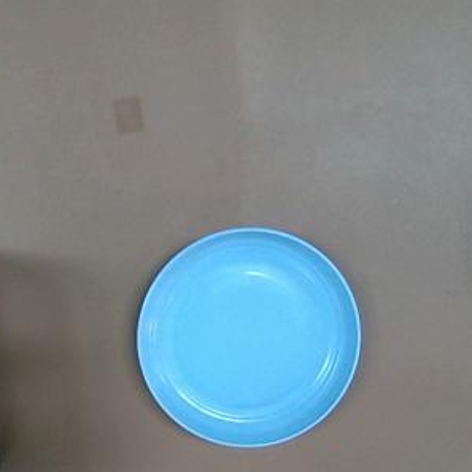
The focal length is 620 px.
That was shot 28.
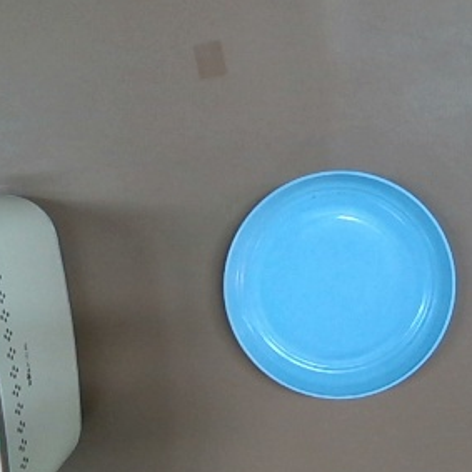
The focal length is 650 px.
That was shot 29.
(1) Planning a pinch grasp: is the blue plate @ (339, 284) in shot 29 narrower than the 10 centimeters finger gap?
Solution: no
